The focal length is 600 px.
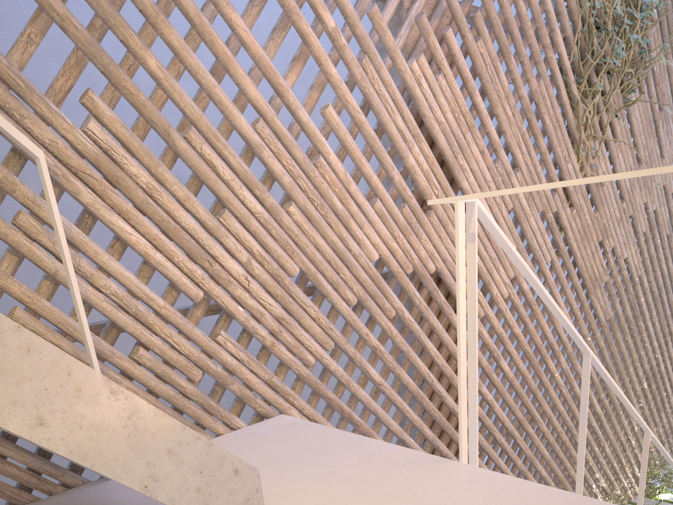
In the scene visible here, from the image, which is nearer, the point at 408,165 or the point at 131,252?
the point at 408,165

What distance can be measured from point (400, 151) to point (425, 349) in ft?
2.01

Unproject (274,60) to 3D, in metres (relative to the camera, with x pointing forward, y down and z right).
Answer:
(3.68, -0.90, -0.31)

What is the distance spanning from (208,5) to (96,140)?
1.53 feet

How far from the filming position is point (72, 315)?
1.34 m

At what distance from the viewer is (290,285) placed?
1.70 meters

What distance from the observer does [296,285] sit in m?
1.72

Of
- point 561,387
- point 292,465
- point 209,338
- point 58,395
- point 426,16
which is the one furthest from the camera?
point 561,387

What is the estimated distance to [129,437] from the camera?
759 millimetres

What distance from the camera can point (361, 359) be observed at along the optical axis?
1883 mm

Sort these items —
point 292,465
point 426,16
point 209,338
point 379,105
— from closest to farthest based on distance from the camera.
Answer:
point 292,465, point 209,338, point 379,105, point 426,16

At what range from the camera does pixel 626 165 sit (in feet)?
10.8

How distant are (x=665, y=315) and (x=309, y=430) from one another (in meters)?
3.26

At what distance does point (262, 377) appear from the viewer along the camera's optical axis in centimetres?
162

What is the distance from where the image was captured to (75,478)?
1.23 meters

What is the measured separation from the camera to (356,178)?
1.99 metres

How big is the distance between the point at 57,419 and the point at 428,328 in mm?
1719

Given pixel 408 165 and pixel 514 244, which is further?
pixel 514 244

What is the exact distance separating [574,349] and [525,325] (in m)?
0.64

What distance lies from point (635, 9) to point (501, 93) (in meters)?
1.18

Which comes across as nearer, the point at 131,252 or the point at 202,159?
the point at 202,159

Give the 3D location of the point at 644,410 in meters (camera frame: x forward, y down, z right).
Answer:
(3.78, 0.94, 1.97)

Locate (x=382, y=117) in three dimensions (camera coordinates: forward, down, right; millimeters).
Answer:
(1998, -351, 133)
